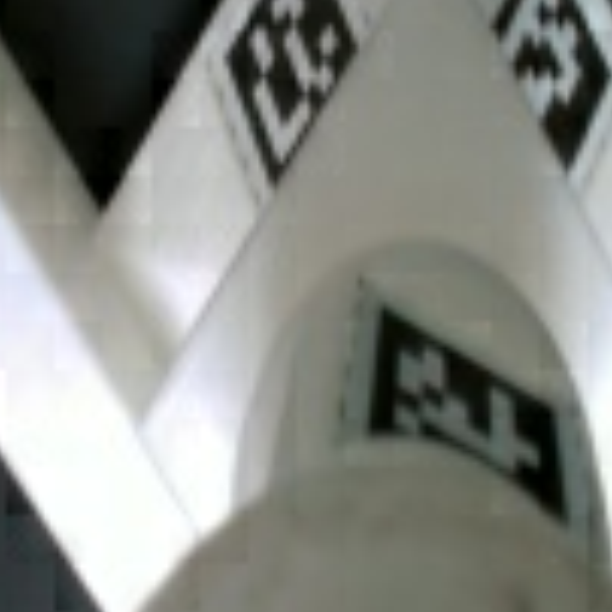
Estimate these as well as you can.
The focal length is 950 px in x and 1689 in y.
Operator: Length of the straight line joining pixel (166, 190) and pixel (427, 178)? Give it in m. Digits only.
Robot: 0.072
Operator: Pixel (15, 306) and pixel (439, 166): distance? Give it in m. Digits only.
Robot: 0.081
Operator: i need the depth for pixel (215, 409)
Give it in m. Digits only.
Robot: 0.138
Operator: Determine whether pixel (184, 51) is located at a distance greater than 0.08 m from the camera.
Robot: yes
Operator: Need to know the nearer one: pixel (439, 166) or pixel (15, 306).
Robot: pixel (439, 166)
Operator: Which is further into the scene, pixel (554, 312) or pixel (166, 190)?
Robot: pixel (166, 190)
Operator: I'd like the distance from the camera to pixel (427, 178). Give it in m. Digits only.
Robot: 0.129
